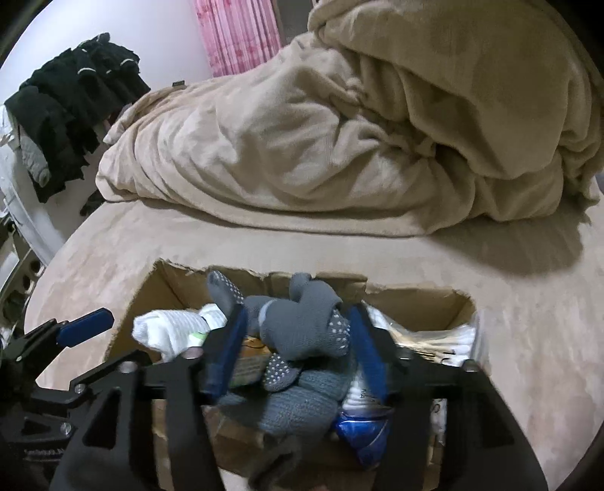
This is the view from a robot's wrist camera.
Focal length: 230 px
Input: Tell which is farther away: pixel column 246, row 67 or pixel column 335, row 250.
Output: pixel column 246, row 67
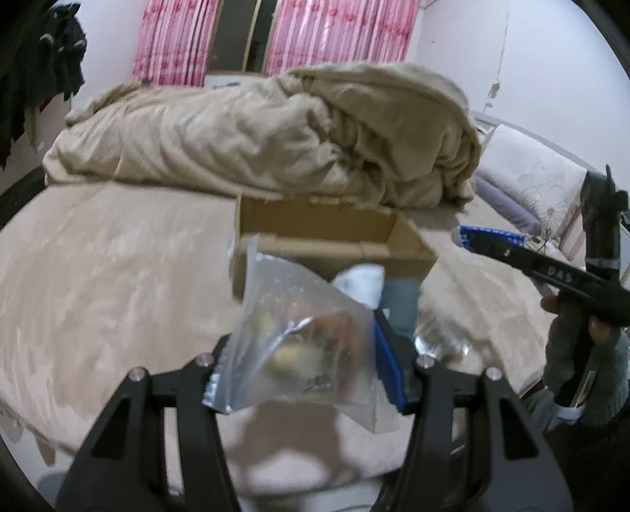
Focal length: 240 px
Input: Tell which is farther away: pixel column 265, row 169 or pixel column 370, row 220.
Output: pixel column 265, row 169
